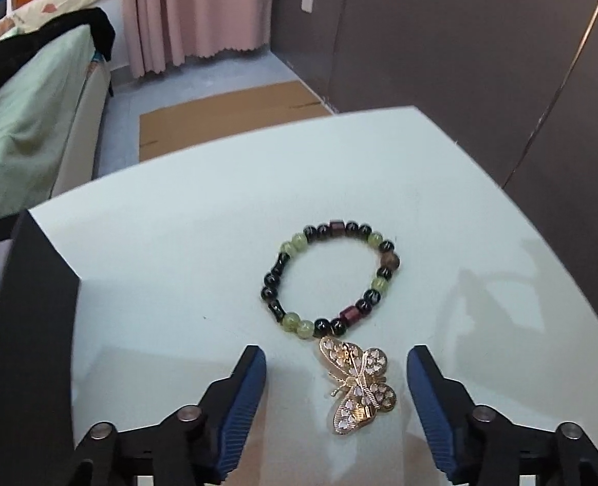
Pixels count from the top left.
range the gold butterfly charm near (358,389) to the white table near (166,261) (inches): 4.5
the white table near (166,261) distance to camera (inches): 6.2
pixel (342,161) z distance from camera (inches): 8.1
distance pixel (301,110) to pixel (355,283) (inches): 41.6
